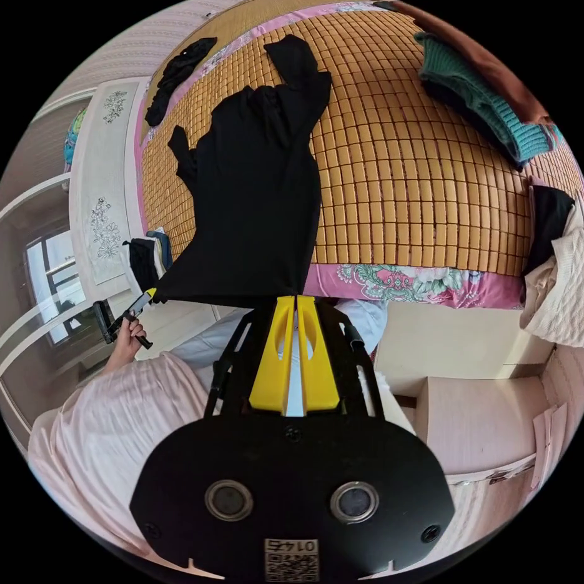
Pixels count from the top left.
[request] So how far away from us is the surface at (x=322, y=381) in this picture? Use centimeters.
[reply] 6.4 centimeters
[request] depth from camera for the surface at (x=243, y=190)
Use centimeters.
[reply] 43.9 centimeters
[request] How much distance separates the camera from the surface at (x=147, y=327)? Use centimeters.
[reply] 117.1 centimeters
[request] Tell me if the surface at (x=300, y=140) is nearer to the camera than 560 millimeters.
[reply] yep
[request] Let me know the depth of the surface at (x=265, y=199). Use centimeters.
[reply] 41.7 centimeters
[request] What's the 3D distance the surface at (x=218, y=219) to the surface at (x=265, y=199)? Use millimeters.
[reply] 189 millimeters
